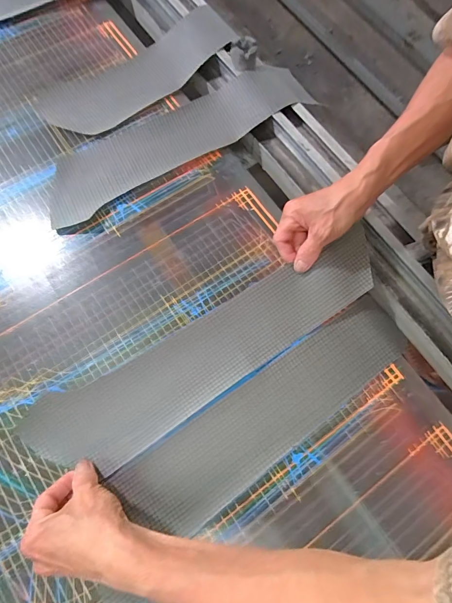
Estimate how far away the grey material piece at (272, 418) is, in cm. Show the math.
Opposite edges: (131, 519), (396, 331)
Physical size ≈ 39.1 cm
Size in the image = √((396 − 131)² + (519 − 331)²) = 325 px
Focal length ≈ 340 px
Distance from the camera = focal length × physical size ÷ size in the image = 340 × 39.1 ÷ 325 = 40.9 cm
